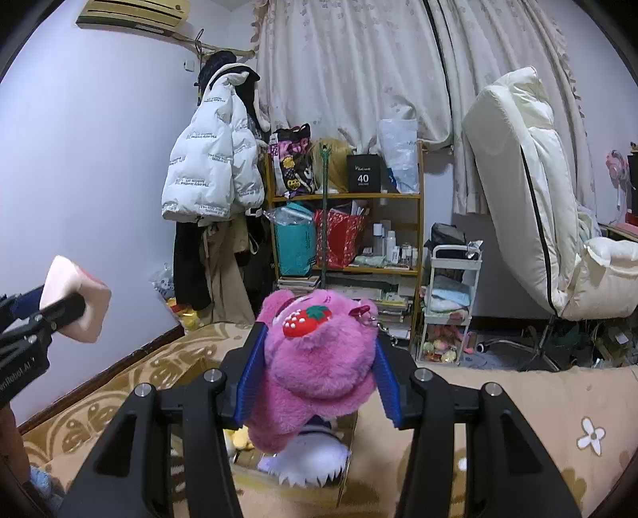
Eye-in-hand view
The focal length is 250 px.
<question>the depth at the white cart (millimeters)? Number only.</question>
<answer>760</answer>
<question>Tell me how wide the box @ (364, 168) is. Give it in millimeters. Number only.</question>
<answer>141</answer>
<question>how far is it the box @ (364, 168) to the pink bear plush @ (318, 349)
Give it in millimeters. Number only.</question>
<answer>998</answer>
